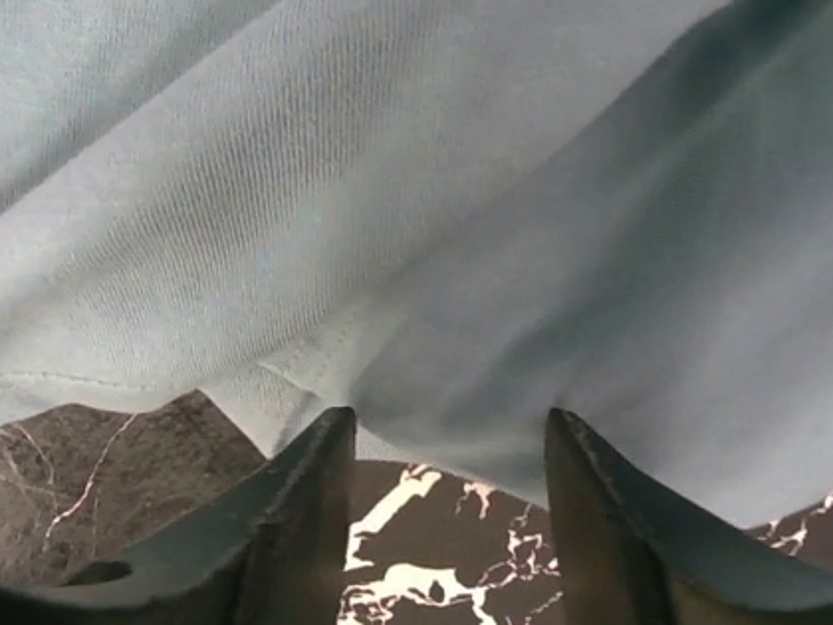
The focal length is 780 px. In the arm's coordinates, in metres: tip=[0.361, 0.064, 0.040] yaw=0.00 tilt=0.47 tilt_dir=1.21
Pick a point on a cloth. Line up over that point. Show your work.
Cloth: pixel (675, 139)
Spot straight below the gripper: (444, 418)
Gap right in the picture ≈ 0.041 m
Gap up in the picture ≈ 0.052 m
Picture right, in the arm's axes = (cos(yaw), sin(yaw)) = (cos(0.00), sin(0.00)) = (1.000, 0.000)
Picture up, in the arm's axes = (-sin(yaw), cos(yaw)) = (0.000, 1.000)
Move = gap right * picture right + gap up * picture up = 0.041 * (1.000, 0.000) + 0.052 * (0.000, 1.000) = (0.041, 0.052) m
New position = tip + move = (0.361, 0.064) + (0.041, 0.052) = (0.402, 0.116) m
Distance to move = sqrt(0.041^2 + 0.052^2) = 0.066 m
Lined up to begin with (within 0.02 m)? 0.066 >= 0.02, so no
